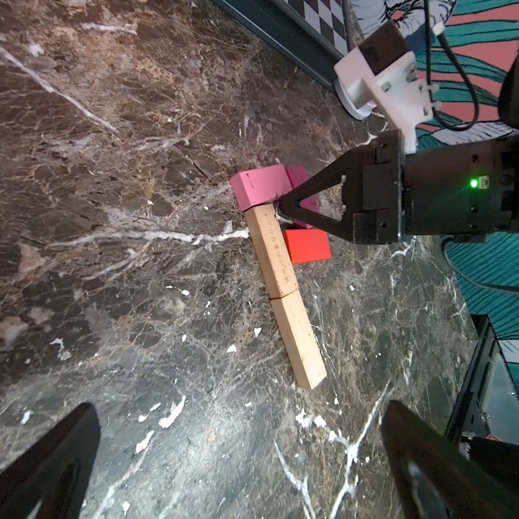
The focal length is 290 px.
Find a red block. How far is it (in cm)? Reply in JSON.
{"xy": [306, 242], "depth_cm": 27.6}
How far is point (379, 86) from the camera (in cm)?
20.8
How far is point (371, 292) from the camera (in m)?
0.36
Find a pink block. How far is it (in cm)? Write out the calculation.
Position in the image: (263, 184)
Edge pixels: (255, 169), (266, 202)
Apparent size = sqrt((266 - 255)^2 + (202 - 169)^2) = 35 px
Actual size: about 2.9 cm
Depth = focal length * actual size / apparent size = 290 * 2.9 / 35 = 24.0 cm
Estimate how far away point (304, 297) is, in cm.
28.2
